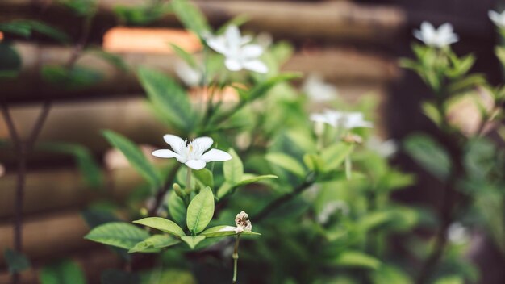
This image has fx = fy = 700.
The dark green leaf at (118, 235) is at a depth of 33.1 centimetres.
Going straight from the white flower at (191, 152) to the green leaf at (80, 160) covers 14.5 centimetres.
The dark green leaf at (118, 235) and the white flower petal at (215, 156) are 6.3 centimetres apart.
